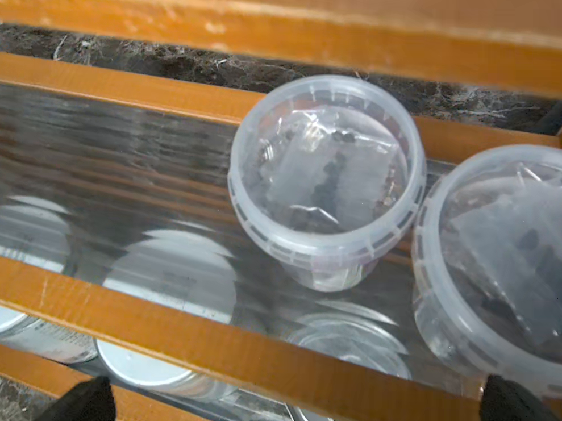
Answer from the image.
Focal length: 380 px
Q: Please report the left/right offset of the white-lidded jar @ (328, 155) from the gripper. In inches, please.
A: right: 0.5
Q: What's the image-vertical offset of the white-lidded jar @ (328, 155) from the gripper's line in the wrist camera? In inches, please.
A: up: 1.3
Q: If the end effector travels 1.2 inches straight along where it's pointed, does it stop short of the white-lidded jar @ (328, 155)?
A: yes
